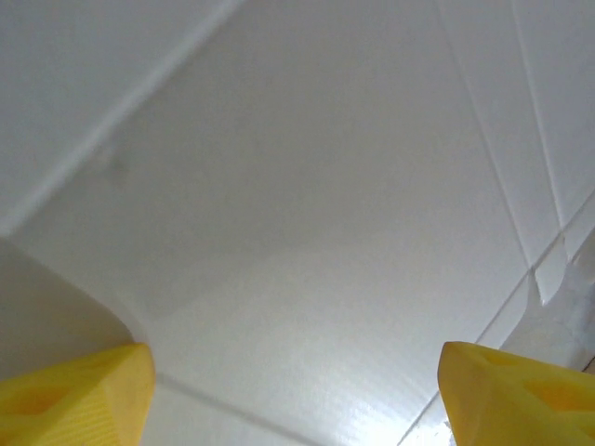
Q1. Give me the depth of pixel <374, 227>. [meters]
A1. I'd say 0.125 m.

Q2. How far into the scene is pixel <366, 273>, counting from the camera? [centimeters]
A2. Approximately 13.0 cm.

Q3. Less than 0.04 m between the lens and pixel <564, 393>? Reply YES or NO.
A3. NO

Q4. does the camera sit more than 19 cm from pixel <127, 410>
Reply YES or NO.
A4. NO

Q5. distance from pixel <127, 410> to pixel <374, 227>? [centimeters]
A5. I get 8.8 cm.

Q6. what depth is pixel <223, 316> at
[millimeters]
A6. Around 105 mm.

